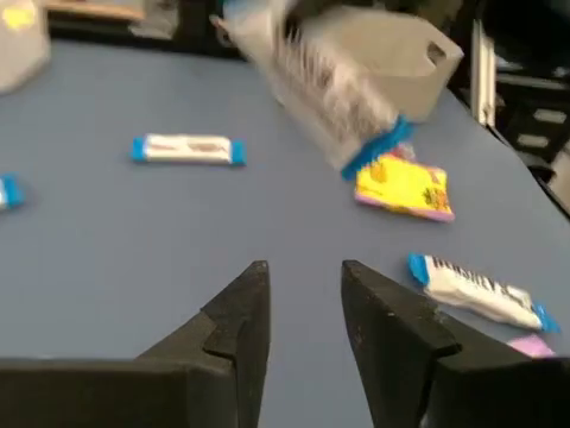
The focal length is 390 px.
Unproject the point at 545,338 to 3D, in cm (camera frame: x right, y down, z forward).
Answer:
(15.9, 7.6, 24.0)

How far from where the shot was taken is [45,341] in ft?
0.618

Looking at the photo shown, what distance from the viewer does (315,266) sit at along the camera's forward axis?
25.6 cm

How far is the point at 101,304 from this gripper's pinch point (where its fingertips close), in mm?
150

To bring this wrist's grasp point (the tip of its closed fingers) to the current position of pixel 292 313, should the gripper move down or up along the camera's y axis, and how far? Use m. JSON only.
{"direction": "down", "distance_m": 0.038}

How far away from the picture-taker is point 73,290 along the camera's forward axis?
8.42 inches

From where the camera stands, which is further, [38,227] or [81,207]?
[81,207]

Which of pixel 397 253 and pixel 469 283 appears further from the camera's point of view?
pixel 397 253

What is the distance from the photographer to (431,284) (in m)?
0.245

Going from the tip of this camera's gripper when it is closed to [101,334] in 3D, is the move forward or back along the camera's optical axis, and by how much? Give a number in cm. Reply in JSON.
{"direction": "forward", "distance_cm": 8.7}

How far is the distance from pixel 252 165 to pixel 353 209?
0.311 ft

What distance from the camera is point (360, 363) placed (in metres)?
0.090

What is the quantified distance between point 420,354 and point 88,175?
0.293m

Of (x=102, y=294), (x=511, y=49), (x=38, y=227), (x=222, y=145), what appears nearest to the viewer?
(x=511, y=49)

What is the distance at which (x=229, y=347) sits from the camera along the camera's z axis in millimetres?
61

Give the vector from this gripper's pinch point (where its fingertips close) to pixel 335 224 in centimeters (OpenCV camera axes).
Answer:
(3.2, -1.3, 18.2)

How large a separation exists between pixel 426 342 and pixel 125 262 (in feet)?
0.695

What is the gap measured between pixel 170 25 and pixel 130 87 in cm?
15.9

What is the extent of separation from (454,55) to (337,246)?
0.269 metres

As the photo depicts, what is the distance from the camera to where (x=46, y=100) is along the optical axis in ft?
1.205

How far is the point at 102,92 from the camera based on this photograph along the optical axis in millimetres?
396

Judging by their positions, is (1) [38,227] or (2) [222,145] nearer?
(1) [38,227]

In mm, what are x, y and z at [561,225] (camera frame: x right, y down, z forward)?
(234, 10, 334)

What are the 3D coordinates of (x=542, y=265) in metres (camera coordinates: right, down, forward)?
(0.191, 0.038, 0.291)

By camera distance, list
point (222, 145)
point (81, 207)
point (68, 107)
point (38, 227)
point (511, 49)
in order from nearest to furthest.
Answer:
point (511, 49), point (38, 227), point (81, 207), point (222, 145), point (68, 107)

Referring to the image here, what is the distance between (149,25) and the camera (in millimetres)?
514

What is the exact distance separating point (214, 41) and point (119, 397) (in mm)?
537
